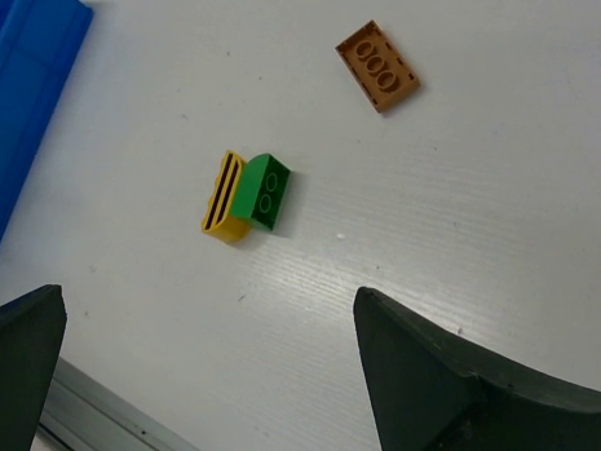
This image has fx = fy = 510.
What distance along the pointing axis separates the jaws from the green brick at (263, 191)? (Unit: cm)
about 16.5 cm
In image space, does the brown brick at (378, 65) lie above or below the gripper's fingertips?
above
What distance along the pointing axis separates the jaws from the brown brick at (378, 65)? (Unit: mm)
about 229 mm
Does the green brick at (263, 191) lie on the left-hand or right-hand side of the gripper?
right
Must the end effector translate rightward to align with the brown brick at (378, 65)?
yes
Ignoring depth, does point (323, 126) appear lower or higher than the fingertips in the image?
higher
